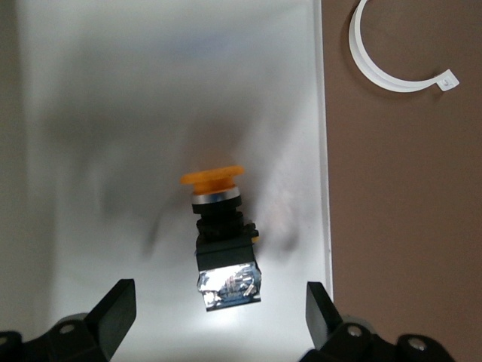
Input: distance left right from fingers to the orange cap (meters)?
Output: left 0.008 m
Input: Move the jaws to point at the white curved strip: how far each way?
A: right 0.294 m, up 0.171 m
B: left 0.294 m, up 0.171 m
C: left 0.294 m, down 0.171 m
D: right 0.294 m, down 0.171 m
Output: A
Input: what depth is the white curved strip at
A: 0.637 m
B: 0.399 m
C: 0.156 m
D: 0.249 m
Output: B
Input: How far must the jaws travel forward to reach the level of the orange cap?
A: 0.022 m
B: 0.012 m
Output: A
